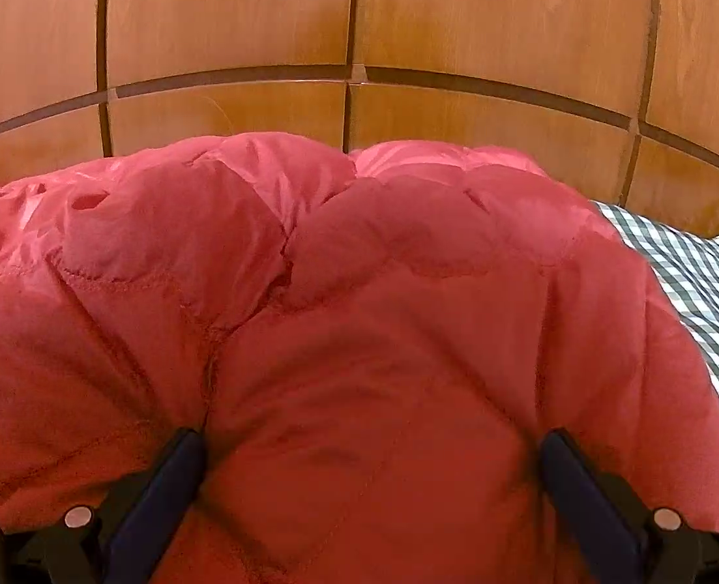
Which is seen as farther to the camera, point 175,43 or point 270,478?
point 175,43

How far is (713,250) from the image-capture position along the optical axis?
380 millimetres

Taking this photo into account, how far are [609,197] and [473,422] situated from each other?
51.4 cm

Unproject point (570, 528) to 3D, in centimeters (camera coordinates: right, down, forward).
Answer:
(5.4, 5.9, 7.8)

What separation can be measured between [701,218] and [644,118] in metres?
0.209

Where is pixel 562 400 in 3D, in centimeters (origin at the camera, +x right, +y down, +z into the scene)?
(6.6, 3.4, 11.5)

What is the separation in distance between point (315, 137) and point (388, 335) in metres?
0.407

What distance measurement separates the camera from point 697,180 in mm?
431

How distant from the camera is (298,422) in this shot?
0.109m

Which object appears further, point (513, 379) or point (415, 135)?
point (415, 135)

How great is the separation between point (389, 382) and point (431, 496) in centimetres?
3.6

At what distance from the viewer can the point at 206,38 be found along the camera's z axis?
15.69 inches

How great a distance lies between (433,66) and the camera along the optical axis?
411 millimetres

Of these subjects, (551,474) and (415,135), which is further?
(415,135)

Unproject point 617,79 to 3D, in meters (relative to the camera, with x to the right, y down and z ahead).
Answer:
(0.324, -0.282, 0.381)

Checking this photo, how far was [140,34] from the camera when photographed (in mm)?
388

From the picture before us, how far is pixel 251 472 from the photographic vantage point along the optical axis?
10.0cm

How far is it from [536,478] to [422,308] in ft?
0.210

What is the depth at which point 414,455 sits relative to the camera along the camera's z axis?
0.102m

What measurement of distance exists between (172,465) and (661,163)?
0.634 m

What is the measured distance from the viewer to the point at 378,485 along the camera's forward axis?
0.317 feet
